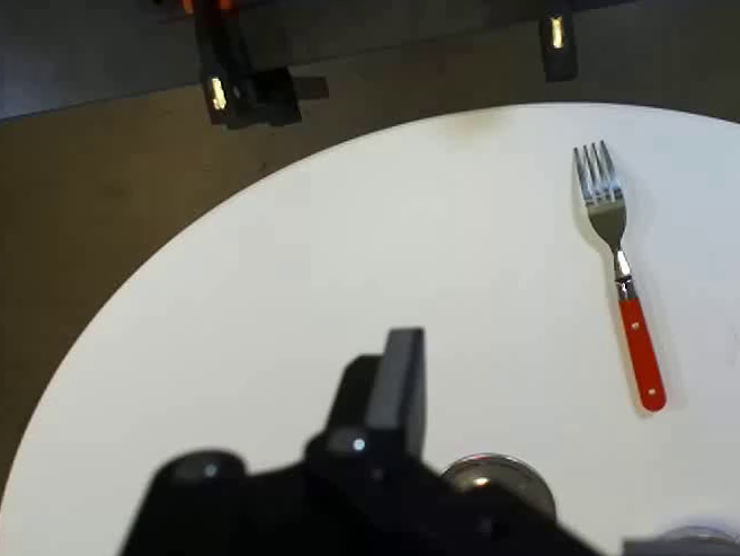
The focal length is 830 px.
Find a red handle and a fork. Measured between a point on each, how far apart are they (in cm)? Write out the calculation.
Red handle: pixel (639, 336), depth ≈ 57.2 cm
Fork: pixel (604, 199), depth ≈ 55.1 cm
Offset in the image plane ≈ 9.7 cm
Depth offset = 57.2 − 55.1 = 2.1 cm
Total distance = √(offset in the image plane² + depth offset²) = √(9.7² + 2.1²) = 9.9 cm
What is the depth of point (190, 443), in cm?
62.1
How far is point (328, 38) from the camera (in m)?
0.518
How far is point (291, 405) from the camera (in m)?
0.610
